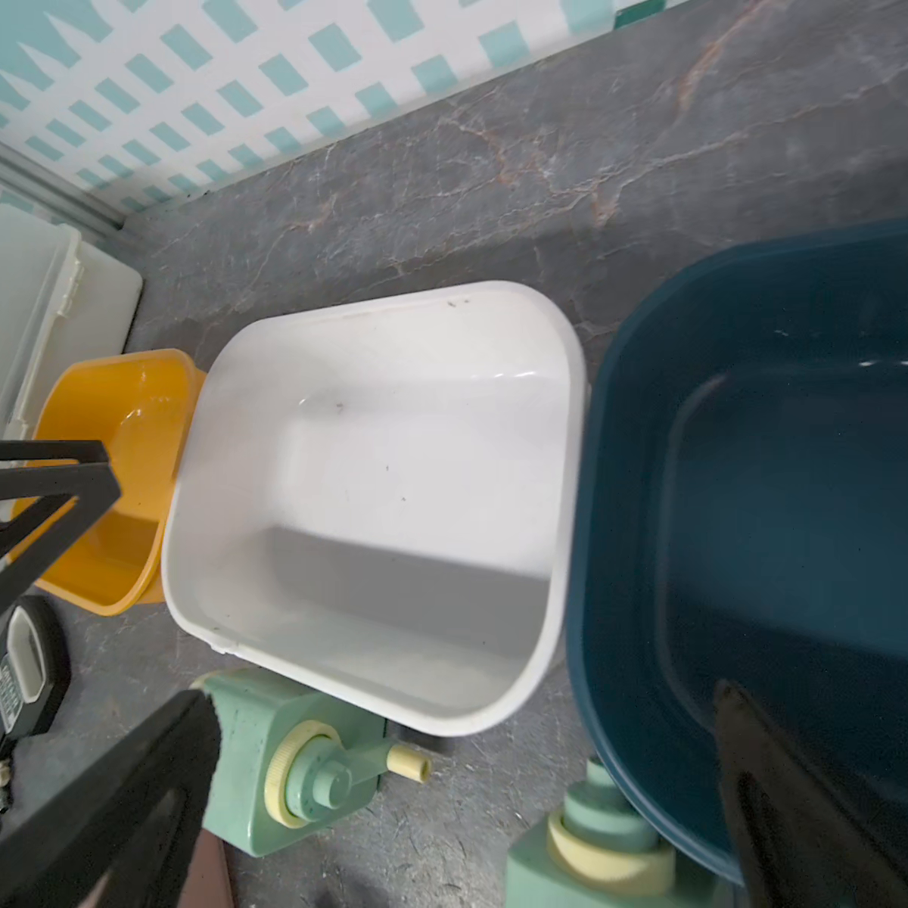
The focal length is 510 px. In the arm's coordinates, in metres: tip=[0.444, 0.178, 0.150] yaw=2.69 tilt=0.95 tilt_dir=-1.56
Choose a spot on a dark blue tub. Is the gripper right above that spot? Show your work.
Dark blue tub: pixel (887, 499)
Going straight down, the gripper lands at: (590, 697)
Error right in the image ≈ 0.091 m
Error up in the image ≈ 0.060 m
Image right, in the arm's axes = (cos(yaw), sin(yaw)) = (cos(2.69), sin(2.69)) = (-0.900, 0.436)
Image up, in the arm's axes = (-sin(yaw), cos(yaw)) = (-0.436, -0.900)
Move = error right · image right + error up · image up = 0.091 · (-0.900, 0.436) + 0.060 · (-0.436, -0.900) = (-0.108, -0.014) m
Goal = tip + move = (0.444, 0.178) + (-0.108, -0.014) = (0.336, 0.164) m
Distance to move = √((-0.108)² + (-0.014)²) = 0.109 m
Lined up (within 0.02 m)? 0.109 ≥ 0.02, so no
